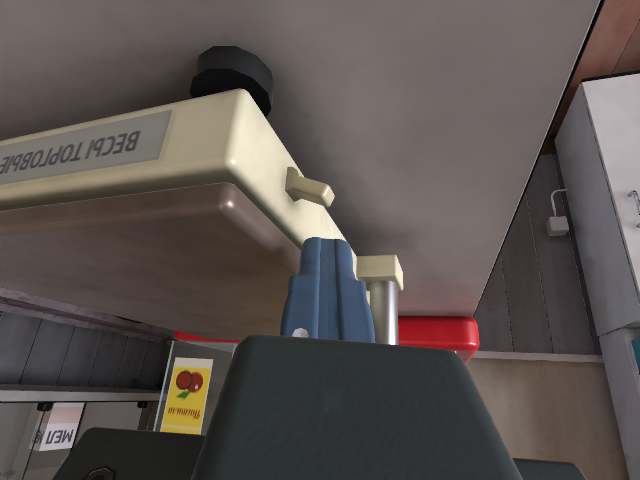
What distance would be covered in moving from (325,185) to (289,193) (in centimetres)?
2.0

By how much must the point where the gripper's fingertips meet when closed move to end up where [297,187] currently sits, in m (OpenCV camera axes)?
(-0.014, -0.033, 0.011)

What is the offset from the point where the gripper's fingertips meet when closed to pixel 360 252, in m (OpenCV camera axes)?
(0.042, 0.007, 0.233)

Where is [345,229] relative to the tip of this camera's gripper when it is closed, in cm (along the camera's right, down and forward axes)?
(2.2, -1.7, 17.9)

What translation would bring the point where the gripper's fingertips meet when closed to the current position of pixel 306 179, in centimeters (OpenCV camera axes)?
(-0.9, -3.7, 1.1)

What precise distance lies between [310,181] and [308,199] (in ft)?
0.034

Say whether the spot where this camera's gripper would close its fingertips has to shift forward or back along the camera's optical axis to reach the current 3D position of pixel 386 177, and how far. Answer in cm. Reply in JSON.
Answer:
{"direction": "forward", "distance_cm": 9.1}

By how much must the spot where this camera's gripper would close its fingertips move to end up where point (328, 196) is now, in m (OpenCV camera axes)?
(0.002, -0.028, 0.008)

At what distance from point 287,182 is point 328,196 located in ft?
0.074

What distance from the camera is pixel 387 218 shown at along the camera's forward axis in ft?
1.048

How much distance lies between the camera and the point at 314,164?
251 millimetres

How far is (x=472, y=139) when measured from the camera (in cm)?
21.6

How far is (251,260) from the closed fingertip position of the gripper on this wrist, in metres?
0.038

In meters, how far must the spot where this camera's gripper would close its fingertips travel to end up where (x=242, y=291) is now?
0.093

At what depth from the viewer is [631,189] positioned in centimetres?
108.0

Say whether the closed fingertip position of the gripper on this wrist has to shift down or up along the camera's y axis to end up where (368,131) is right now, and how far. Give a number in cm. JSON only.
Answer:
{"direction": "up", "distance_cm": 7.1}

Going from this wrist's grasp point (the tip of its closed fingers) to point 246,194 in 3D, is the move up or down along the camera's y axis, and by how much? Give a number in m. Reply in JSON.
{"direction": "up", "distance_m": 0.026}

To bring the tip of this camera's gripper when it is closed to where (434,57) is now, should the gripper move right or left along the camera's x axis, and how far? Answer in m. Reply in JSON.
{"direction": "right", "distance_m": 0.050}

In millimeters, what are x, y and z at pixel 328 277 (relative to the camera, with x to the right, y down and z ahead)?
(3, 14, 132)

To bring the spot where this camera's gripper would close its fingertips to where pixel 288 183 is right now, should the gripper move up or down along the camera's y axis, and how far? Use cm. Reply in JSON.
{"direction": "up", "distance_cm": 3.5}
